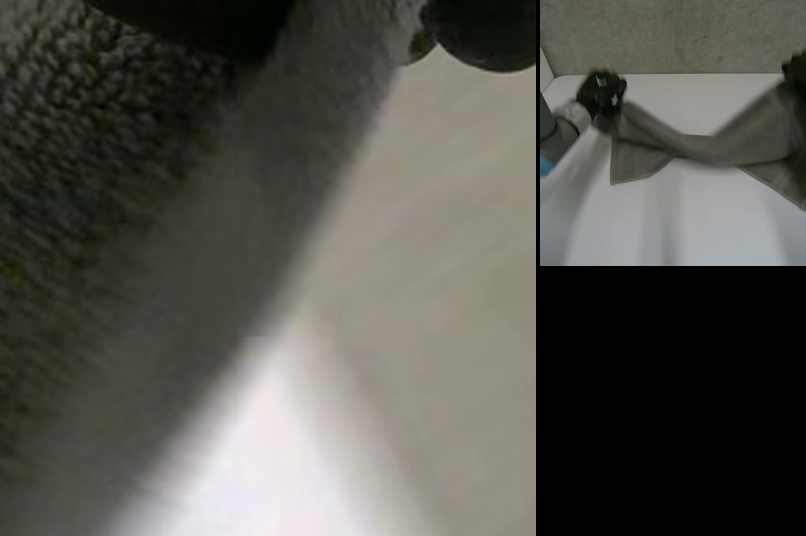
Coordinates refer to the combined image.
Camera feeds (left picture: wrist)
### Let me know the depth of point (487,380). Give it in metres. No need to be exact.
0.61 metres, roughly.

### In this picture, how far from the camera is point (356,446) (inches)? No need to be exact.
24 inches from the camera.

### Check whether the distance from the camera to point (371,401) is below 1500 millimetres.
Yes.

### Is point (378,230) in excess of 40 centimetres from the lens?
Yes.

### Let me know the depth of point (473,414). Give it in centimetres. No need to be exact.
It's about 62 centimetres away.

